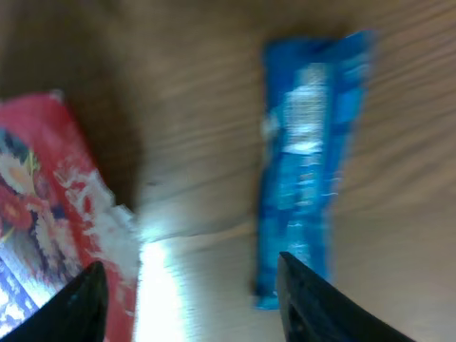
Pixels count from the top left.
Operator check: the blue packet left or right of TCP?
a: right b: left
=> a
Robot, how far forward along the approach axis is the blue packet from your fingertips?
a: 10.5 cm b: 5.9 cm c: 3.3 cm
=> a
